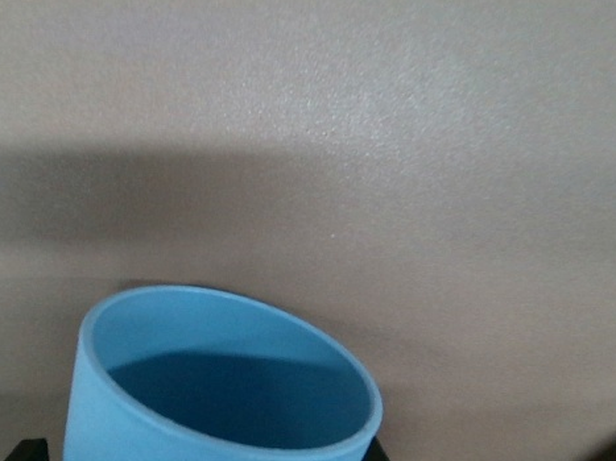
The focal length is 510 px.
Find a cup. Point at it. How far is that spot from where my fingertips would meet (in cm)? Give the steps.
Where the fingertips would meet: at (201, 448), depth ≈ 16.4 cm
Cup: at (224, 422), depth ≈ 16.8 cm
Forward = object depth - fingertip depth = 16.8 - 16.4 = 0.4 cm
Right of the fingertips ≈ 0.7 cm
Down from the fingertips ≈ -0.7 cm
Total distance = √(forward² + right² + down²) = √(0.4² + 0.7² + (-0.7)²) = 1.1 cm
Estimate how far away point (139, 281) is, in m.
0.16
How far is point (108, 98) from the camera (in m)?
0.15
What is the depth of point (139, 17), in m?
0.14
